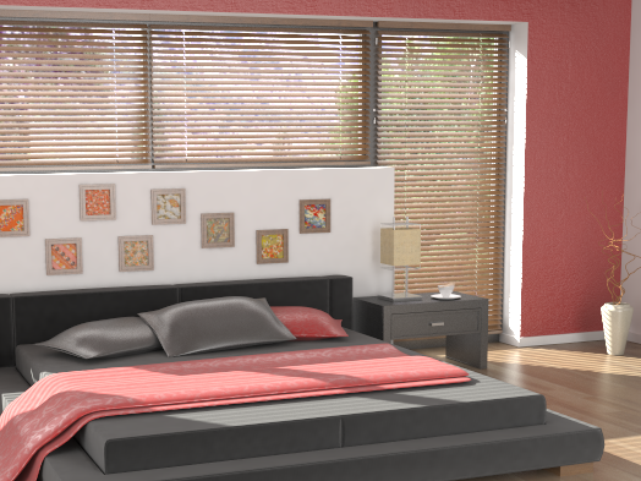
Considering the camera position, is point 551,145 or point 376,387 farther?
point 551,145

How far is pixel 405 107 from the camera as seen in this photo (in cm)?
703

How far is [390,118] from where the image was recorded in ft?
23.0

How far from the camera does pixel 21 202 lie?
579 cm

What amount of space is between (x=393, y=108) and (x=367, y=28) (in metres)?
0.52

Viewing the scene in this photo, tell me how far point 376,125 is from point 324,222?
823mm

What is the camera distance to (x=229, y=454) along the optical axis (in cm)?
394

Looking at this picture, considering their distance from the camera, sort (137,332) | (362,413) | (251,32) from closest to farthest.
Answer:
1. (362,413)
2. (137,332)
3. (251,32)

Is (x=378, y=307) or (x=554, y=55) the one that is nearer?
(x=378, y=307)

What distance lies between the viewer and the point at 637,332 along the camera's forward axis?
7470mm

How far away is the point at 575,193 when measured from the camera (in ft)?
24.3

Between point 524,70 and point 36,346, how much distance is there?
3625mm

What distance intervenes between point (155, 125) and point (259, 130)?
2.15 feet

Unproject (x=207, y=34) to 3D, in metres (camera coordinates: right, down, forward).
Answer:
(-0.67, -1.21, 6.46)

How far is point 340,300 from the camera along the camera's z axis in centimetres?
643

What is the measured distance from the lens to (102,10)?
610cm

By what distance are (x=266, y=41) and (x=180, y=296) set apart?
1.68 meters

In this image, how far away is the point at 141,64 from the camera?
20.7 ft

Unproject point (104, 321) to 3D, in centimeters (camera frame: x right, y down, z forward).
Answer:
(-110, 41, 545)

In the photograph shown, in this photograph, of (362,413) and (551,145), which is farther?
(551,145)

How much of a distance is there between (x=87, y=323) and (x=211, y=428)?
1.69 meters

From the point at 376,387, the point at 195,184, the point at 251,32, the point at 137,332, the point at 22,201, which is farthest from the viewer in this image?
the point at 251,32

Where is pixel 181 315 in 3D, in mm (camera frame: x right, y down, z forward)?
(-707, 379, 5477)
